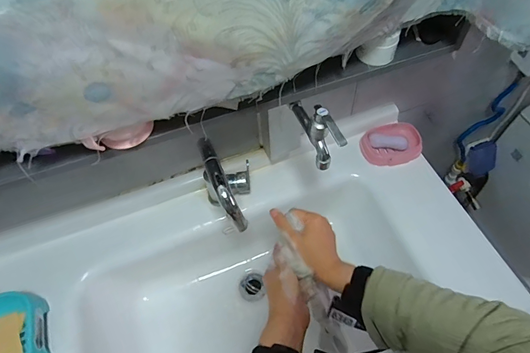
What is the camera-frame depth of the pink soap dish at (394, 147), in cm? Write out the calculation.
Opposite edges: (359, 144), (422, 144)
Physical span parallel to the image plane ≈ 14.5 cm
Span in the image = 422 - 359 = 63 px
Focal length ≈ 360 px
Distance = focal length * physical span / span in the image = 360 * 14.5 / 63 = 82.9 cm
